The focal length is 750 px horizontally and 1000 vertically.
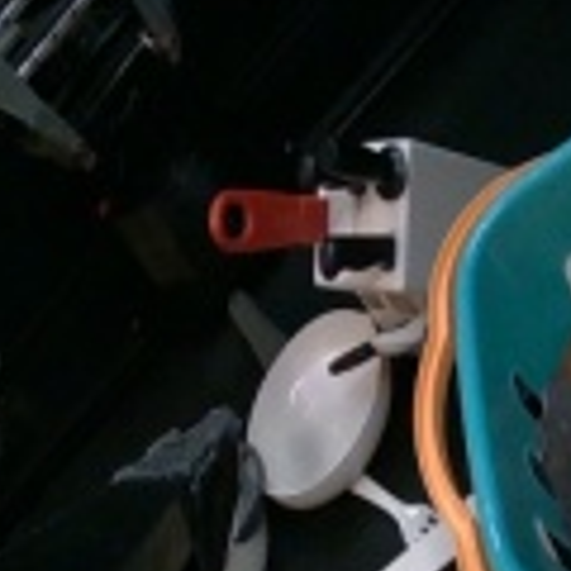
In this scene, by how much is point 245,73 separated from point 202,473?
0.685 meters

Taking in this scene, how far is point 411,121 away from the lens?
62.1cm

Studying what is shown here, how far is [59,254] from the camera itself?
2.613 ft

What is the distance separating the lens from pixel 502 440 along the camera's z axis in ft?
1.032

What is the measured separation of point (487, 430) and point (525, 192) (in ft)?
0.304

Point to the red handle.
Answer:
(278,216)

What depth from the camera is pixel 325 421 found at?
50.5 cm

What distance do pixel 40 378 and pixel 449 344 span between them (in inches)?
21.59

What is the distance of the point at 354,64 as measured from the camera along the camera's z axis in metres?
0.686

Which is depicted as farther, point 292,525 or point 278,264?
point 278,264

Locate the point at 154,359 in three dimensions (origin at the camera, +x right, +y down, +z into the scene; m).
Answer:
(-0.116, 0.050, 0.686)

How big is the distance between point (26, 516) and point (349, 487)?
367 millimetres

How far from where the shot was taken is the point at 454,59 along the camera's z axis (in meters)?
0.623

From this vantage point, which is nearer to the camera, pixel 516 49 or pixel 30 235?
pixel 516 49

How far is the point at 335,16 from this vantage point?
2.417 feet

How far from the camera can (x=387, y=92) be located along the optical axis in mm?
657

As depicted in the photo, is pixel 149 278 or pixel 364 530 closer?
pixel 364 530

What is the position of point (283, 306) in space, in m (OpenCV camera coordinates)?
(-0.001, 0.013, 0.610)
